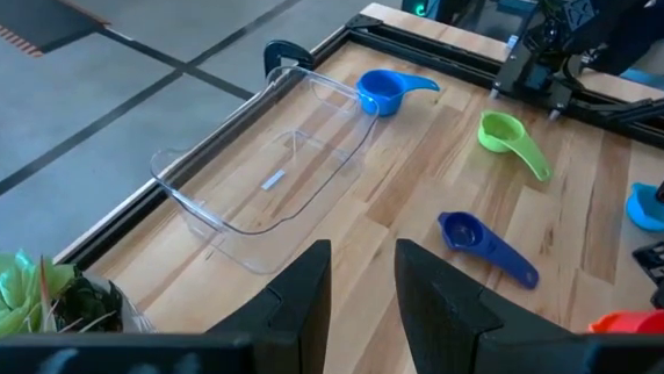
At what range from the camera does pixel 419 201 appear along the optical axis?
0.521 metres

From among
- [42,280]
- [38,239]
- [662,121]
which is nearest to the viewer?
[42,280]

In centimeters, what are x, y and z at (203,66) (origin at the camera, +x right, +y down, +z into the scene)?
(-78.3, -73.3, 230.2)

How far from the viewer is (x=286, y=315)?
63 millimetres

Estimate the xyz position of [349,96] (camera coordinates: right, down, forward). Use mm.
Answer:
(32, -159, 666)

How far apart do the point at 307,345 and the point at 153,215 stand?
0.484 m

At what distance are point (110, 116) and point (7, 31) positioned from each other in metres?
1.279

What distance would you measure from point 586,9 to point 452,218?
36.7 cm

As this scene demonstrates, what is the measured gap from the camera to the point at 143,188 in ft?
1.653

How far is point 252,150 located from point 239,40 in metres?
2.227

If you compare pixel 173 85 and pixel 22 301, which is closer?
pixel 22 301

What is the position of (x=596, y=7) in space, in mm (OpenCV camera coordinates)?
(370, -251, 523)

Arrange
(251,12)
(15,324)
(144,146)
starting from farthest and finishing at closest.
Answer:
(251,12) > (144,146) > (15,324)

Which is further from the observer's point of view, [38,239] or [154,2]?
[154,2]

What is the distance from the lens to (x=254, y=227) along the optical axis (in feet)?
1.586

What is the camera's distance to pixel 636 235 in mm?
498

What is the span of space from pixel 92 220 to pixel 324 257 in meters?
1.708

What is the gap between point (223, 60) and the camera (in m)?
2.349

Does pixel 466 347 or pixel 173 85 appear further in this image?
pixel 173 85

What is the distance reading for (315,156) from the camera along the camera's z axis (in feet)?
1.866

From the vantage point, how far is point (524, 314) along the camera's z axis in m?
0.064

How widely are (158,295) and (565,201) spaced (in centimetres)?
55.1

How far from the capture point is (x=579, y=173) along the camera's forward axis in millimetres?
571
